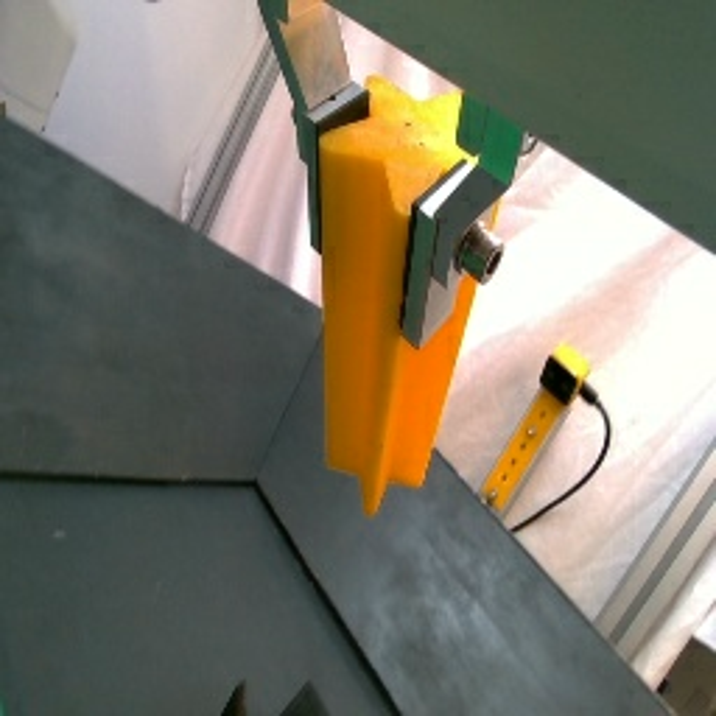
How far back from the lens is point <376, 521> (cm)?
About 51.1 cm from the camera.
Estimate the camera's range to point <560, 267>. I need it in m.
Depth: 0.624 m.
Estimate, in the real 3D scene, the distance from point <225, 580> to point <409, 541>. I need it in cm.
20.9 cm or so.
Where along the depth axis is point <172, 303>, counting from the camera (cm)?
45.1 cm from the camera.
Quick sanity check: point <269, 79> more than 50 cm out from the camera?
Yes.
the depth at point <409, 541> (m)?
Around 0.500 m.
